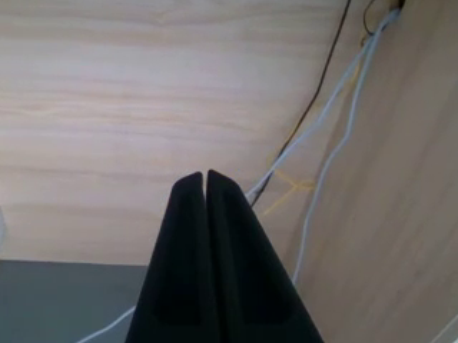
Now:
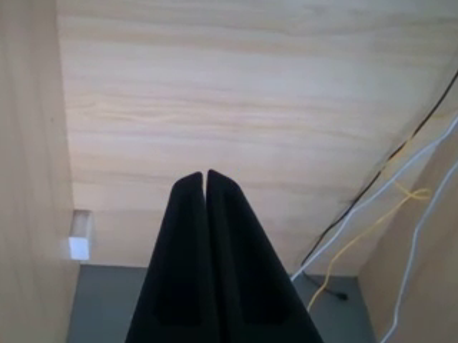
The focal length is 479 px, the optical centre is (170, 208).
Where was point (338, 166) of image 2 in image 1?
[234, 158]
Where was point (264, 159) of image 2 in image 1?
[157, 151]
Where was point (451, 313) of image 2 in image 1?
[335, 305]
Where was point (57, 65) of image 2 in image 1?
out of view
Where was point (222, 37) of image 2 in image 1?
[87, 29]
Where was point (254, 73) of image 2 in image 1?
[126, 65]
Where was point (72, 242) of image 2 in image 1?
out of view
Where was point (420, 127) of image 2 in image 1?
[305, 118]
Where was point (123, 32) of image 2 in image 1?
out of view
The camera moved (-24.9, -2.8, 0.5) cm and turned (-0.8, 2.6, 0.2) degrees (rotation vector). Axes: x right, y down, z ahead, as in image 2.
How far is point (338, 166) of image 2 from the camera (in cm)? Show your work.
In image 1: (234, 158)
Lens distortion: small
With the camera's turn undone = (234, 158) rotated by (0.8, -2.6, -0.2) degrees = (212, 151)
Disparity in x = 212 - 338 = -126 px
Pixels from centre = 212 - 170 = 42 px
Depth = (focal length × move right - pixels from centre × move ahead) / disparity = (479 × (-24.9) - 42 × 0.5) / (-126) = (-11927.1 - 21) / (-126) = -11948.1 / (-126) = 94.8 cm
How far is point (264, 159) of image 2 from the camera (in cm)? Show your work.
In image 1: (157, 151)
Lens distortion: small
With the camera's turn undone = (157, 151) rotated by (0.8, -2.6, -0.2) degrees = (135, 144)
Disparity in x = 135 - 264 = -129 px
Pixels from centre = 135 - 170 = -35 px
Depth = (focal length × move right - pixels from centre × move ahead) / disparity = (479 × (-24.9) - (-35) × 0.5) / (-129) = (-11927.1 - (-17.5)) / (-129) = -11909.6 / (-129) = 92.3 cm
